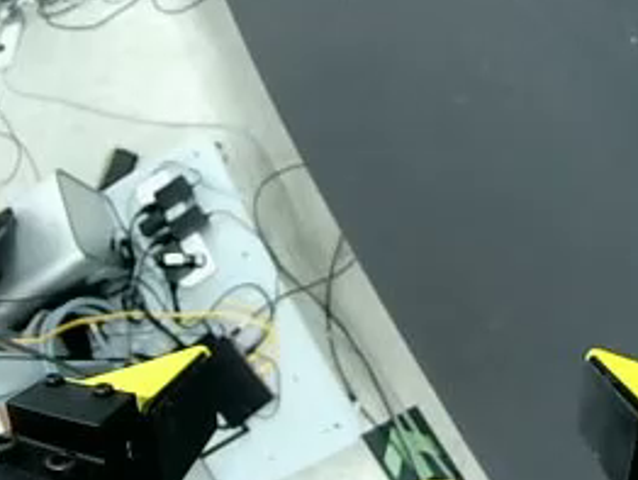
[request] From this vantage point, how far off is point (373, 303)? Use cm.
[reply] Estimated at 118.6 centimetres.
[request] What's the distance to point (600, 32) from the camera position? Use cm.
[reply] 43.6 centimetres.
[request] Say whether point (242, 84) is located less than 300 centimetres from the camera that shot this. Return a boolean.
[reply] True
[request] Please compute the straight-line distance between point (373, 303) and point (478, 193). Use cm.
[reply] Approximately 77.9 centimetres.
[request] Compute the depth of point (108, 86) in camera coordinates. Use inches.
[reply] Around 57.1 inches.
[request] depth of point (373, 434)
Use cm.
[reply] Looks like 113.3 centimetres.
